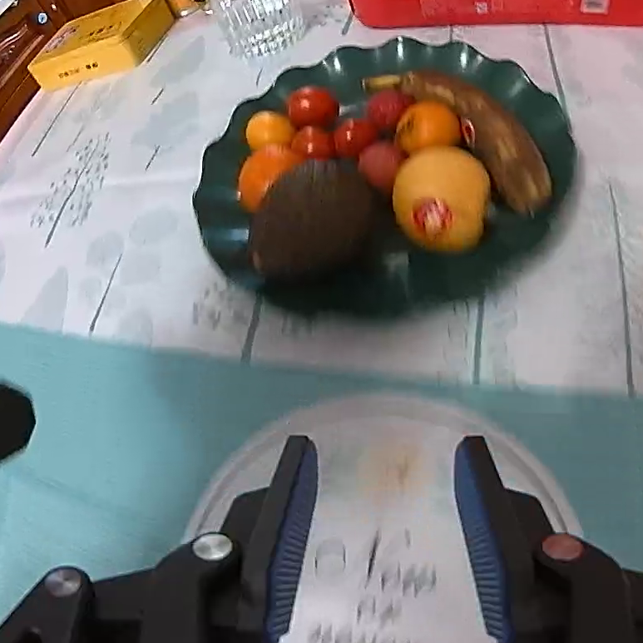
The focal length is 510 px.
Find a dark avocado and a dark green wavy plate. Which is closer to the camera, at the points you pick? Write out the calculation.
Dark avocado: at (315, 220), depth ≈ 24.7 cm
Dark green wavy plate: at (393, 280), depth ≈ 27.9 cm
Depths: 24.7 < 27.9
Closer to the camera: dark avocado
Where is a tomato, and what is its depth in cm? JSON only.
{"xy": [315, 107], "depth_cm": 33.0}
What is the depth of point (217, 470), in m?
0.254
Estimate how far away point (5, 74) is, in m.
1.037
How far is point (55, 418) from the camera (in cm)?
28.6
